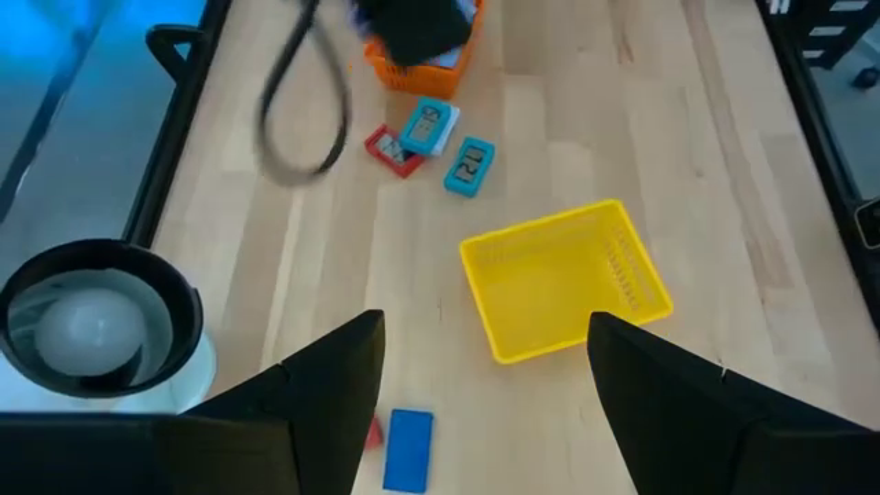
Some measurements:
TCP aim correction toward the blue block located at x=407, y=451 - Left: 4.1 cm, down: 22.3 cm
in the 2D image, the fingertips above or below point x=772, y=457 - Above
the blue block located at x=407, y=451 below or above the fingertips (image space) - Below
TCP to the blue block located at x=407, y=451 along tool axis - 19.0 cm
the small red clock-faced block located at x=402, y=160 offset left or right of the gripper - Left: 5.8 cm
